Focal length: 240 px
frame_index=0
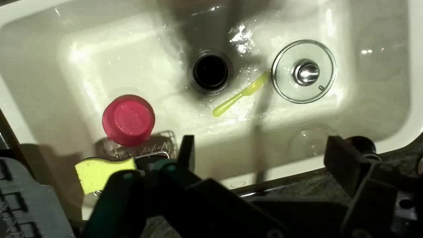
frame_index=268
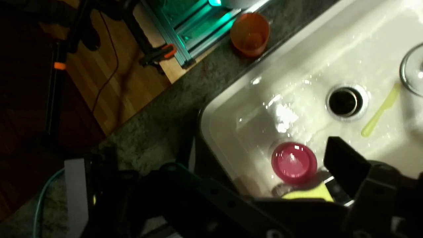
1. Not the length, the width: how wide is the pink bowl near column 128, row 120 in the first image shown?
0.13 m
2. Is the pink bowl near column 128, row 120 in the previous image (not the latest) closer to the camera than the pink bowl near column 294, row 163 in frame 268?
yes
